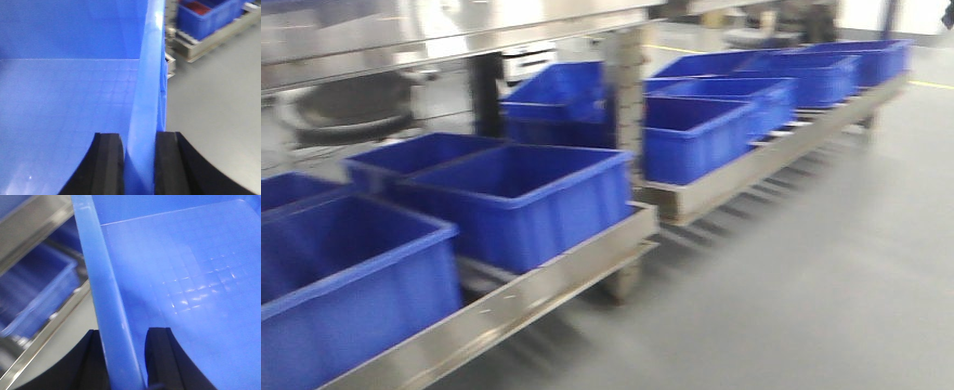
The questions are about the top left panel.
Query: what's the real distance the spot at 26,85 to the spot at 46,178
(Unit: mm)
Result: 166 mm
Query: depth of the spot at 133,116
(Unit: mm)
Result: 128 mm
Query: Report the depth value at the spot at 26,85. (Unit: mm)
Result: 381 mm
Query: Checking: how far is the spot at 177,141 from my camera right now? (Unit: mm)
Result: 108 mm
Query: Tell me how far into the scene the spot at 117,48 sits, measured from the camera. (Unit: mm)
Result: 346 mm
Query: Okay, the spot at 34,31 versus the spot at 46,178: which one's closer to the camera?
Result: the spot at 46,178
